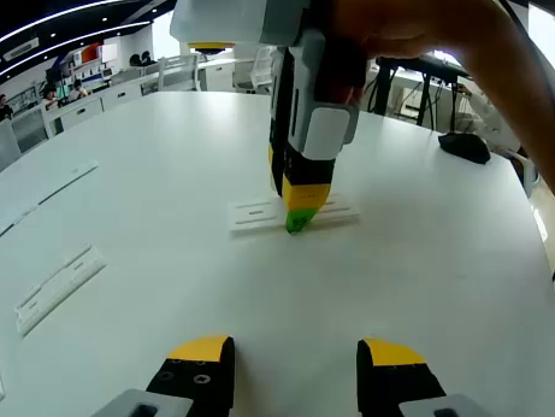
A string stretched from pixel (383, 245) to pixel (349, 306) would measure 6 cm.
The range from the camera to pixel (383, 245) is 17 cm.
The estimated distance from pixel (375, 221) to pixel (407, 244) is 3 cm.
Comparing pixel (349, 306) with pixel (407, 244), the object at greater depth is pixel (407, 244).
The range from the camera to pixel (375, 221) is 20 cm.
